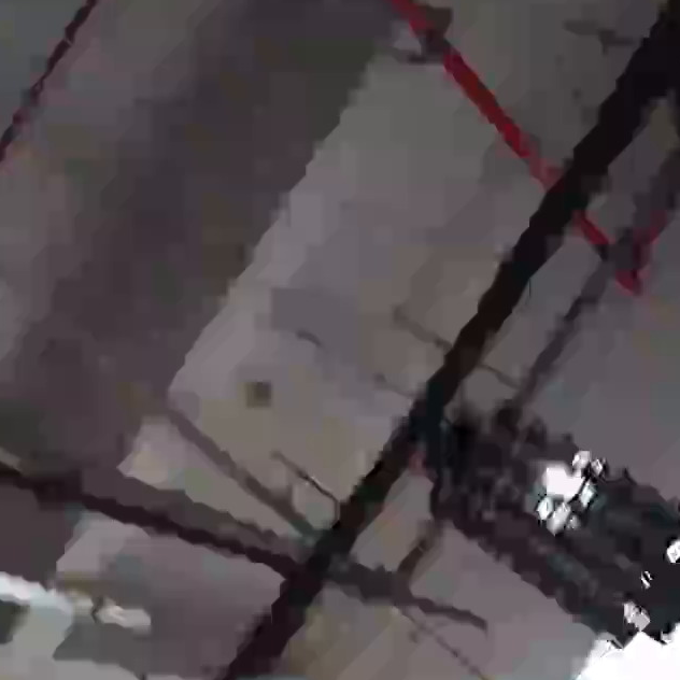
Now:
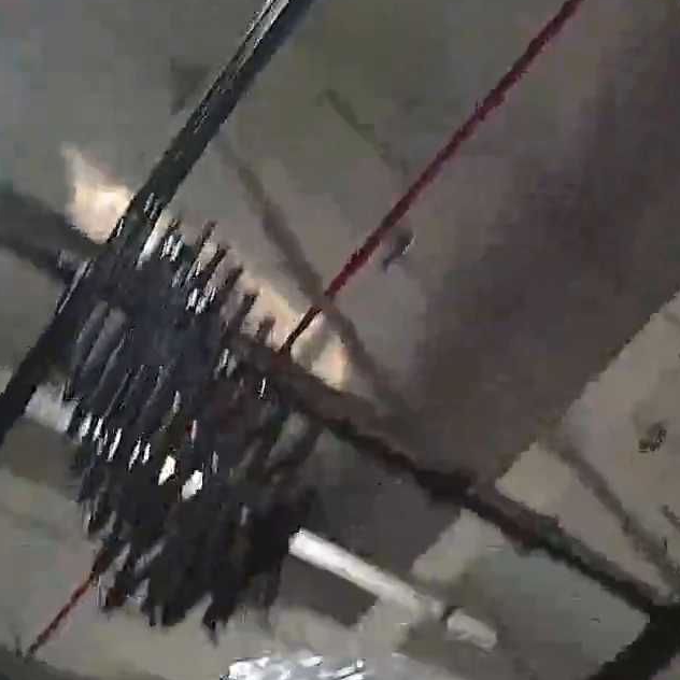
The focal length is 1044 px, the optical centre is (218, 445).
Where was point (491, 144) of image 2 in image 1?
[47, 129]
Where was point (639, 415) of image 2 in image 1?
[242, 376]
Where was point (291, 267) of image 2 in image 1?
out of view
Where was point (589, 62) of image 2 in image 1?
[130, 35]
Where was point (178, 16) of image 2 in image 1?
out of view
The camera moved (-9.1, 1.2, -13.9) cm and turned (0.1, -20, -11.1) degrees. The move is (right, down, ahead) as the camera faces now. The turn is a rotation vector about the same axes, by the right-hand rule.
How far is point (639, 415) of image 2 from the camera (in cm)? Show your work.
Match in image 1: (242, 376)
Lens distortion: small
Without the rotation = (242, 376) rotated by (-0.1, 20, 11.1) degrees = (637, 416)
Parallax in x = 637 − 639 = -2 px, too small to triangulate
Estimated depth ≈ 414.6 cm
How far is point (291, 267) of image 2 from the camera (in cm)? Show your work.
Match in image 1: out of view, so can't triangulate
Estimated depth ≈ 364.6 cm
